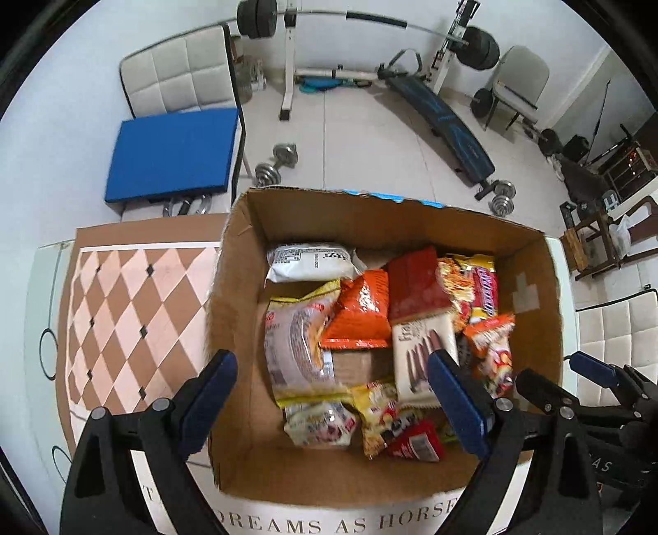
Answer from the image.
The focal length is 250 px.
(1) Estimate the camera's range to the spot at (248, 392). (Unit: centimetres) Just the number.
Solution: 23.7
(2) Find how much deeper the spot at (294, 165) is than the spot at (508, 287) in this image. (Unit: centimetres) Just the number.
Solution: 90.9
(3) What depth would a depth sensor at the camera report for the spot at (477, 194)? (Unit: centimetres) Just the number.
Solution: 125.0
(4) What's the camera's distance to the spot at (351, 454)? (Unit: centimetres) Just the number.
Solution: 22.1
(5) Which is nearer to the camera, would you say: the spot at (214, 455) or the spot at (421, 113)?
Solution: spot at (214, 455)
